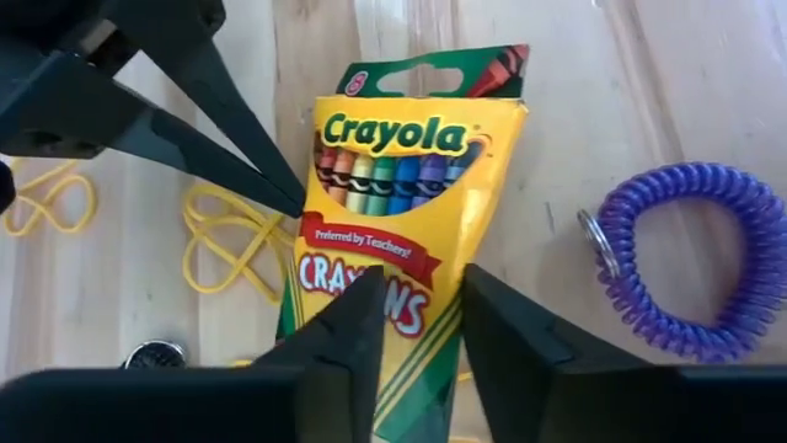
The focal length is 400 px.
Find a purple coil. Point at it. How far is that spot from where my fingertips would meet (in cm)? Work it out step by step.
Where the fingertips would meet: at (430, 287), depth ~ 10.9 cm
Purple coil: at (722, 342), depth ~ 10.4 cm
Ahead = object depth - fingertip depth = 10.4 - 10.9 = -0.5 cm
Right of the fingertips ~ 7.6 cm
Down from the fingertips ~ 1.4 cm
Straight-line distance = sqrt(ahead**2 + right**2 + down**2) = sqrt((-0.5)**2 + 7.6**2 + 1.4**2) = 7.7 cm
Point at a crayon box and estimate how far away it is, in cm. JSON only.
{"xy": [413, 153], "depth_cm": 10.5}
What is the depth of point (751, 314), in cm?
10.2
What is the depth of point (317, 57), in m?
0.176
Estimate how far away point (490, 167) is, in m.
0.098
